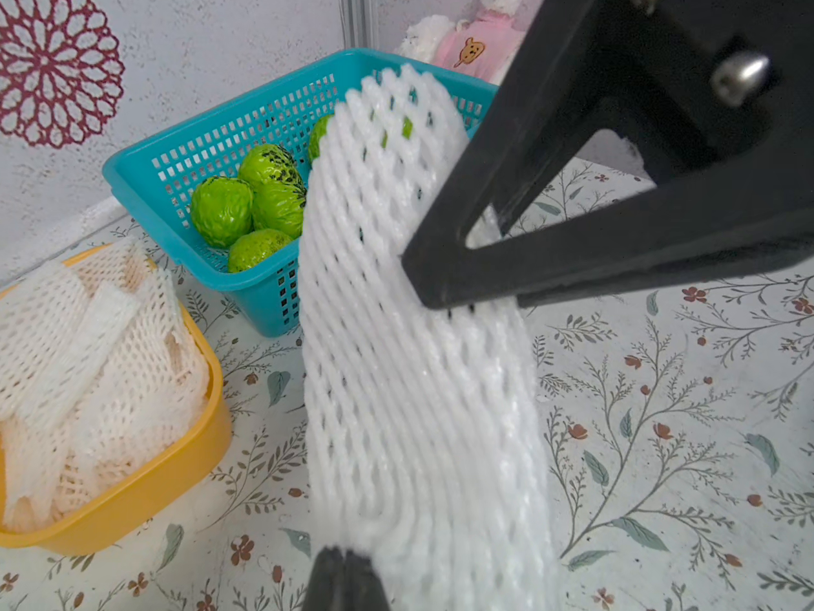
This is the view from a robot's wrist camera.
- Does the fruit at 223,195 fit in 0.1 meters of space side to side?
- yes
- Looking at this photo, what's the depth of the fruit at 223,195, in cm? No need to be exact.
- about 44 centimeters
